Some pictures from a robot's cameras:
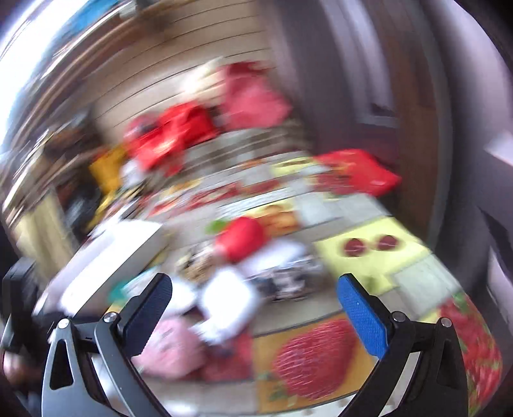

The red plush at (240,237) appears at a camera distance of 238 millimeters.
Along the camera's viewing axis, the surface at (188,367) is 139 millimeters out.
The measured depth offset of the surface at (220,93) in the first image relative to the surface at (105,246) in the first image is 332 millimeters.
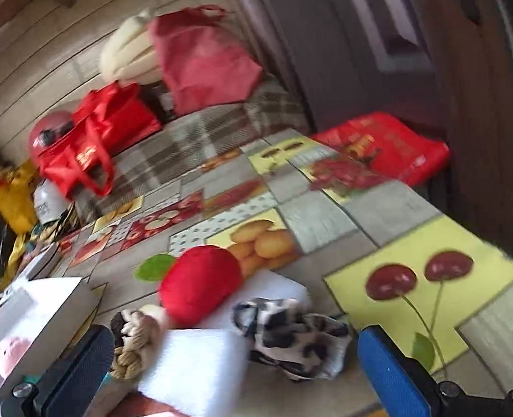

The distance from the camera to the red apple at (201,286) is 197 millimeters.
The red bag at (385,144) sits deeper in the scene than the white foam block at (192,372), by 481 millimeters.
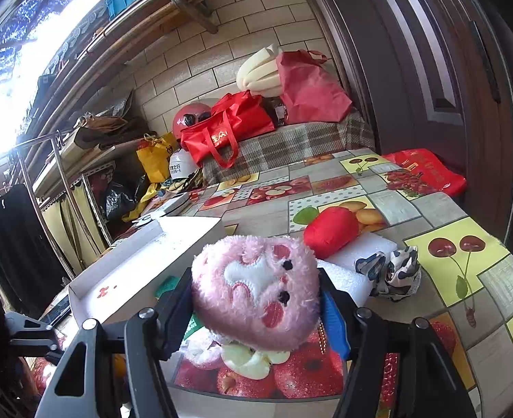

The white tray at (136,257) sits 415 millimeters from the camera.
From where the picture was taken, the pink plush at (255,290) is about 89 millimeters away.
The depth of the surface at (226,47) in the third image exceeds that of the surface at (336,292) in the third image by 855 millimeters.
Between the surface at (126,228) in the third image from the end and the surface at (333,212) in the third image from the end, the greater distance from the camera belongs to the surface at (126,228) in the third image from the end.
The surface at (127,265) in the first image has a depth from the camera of 273 millimeters.
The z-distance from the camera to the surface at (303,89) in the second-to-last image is 739 millimeters.
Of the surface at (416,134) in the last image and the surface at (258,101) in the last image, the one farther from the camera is the surface at (258,101) in the last image.
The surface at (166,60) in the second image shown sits 687 millimeters from the camera.
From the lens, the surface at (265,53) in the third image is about 695 millimeters away.
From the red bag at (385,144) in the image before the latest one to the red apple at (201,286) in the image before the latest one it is 577 millimeters.
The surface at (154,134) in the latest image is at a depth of 1205 millimeters.
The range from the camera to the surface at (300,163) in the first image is 566 millimeters.
